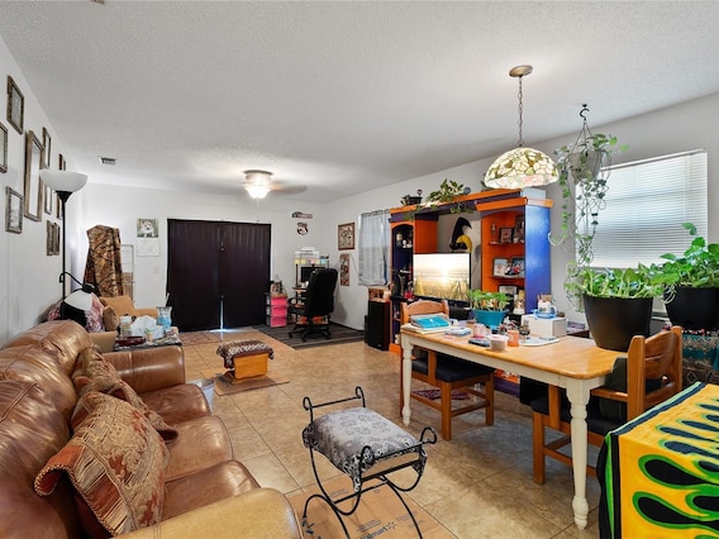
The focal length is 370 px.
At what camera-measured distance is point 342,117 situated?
3.16 meters

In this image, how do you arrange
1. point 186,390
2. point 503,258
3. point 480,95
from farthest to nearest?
1. point 503,258
2. point 480,95
3. point 186,390

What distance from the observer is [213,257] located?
267 inches

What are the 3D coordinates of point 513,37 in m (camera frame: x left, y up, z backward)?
(-0.84, 1.27, -2.04)

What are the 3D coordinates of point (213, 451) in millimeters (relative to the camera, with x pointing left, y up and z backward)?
(658, -816, -1640)

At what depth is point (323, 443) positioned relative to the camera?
1.69 metres

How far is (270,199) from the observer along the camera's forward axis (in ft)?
23.4

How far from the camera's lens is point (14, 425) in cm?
95

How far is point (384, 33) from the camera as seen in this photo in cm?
199

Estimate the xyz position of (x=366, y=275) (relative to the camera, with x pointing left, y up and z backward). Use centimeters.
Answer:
(-12, -10, -653)

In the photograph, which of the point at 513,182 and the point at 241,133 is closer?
the point at 513,182

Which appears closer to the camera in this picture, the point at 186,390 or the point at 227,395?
the point at 186,390

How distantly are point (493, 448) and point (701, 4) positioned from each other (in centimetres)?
272

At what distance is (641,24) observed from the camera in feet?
6.42

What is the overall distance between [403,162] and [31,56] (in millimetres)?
3536

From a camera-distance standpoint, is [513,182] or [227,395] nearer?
[513,182]

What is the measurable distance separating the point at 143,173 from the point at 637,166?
578 cm

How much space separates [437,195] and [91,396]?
361 cm

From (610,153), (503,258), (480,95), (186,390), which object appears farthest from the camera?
(503,258)

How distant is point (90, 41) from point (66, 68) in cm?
47

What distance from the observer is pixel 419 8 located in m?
1.79

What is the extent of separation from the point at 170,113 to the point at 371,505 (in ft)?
10.5

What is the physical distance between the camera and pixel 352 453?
4.99 feet
